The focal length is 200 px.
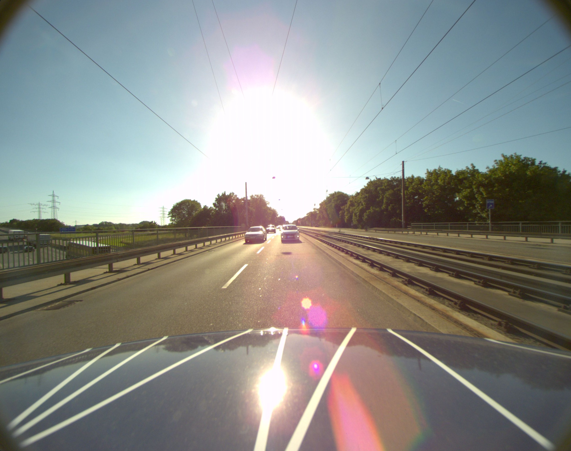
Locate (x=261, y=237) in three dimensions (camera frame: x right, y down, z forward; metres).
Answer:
(-2.30, 0.89, 18.02)

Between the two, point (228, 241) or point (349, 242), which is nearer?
point (349, 242)

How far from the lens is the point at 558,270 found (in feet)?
18.2

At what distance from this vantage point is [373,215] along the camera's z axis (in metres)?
44.5

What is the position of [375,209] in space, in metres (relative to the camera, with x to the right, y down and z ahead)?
(19.47, -3.93, 43.71)

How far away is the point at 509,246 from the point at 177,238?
78.6 feet

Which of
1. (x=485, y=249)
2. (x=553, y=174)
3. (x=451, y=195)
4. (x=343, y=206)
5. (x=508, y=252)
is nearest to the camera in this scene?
(x=508, y=252)

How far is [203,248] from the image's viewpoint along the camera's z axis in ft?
47.0

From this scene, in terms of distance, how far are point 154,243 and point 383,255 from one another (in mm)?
14719

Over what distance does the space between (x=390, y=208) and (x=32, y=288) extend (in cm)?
4369

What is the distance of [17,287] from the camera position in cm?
427

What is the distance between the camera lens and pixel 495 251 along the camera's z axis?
1043cm

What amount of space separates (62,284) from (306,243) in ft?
44.1

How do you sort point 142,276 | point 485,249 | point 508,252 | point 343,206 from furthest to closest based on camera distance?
point 343,206 → point 485,249 → point 508,252 → point 142,276

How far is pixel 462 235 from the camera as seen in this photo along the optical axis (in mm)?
20819

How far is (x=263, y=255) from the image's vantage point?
1066 centimetres

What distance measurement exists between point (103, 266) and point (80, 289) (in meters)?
0.89

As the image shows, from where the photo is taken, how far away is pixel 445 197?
27.5 meters

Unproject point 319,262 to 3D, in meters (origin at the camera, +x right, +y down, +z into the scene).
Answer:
(1.43, 1.48, 8.61)

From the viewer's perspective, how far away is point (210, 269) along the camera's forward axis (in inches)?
308

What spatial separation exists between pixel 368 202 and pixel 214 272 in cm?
4879

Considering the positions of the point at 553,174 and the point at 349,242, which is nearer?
the point at 349,242
